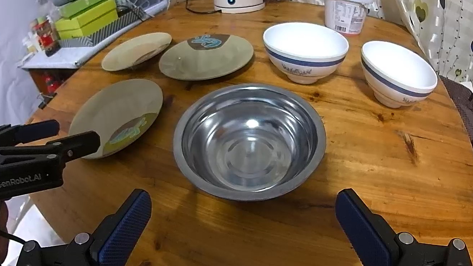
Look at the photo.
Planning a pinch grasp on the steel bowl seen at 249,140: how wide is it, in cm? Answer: 12.8
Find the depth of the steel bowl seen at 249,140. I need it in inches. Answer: 8.9
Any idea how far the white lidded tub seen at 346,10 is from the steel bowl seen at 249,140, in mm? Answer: 354
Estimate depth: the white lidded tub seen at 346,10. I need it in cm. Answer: 36.9
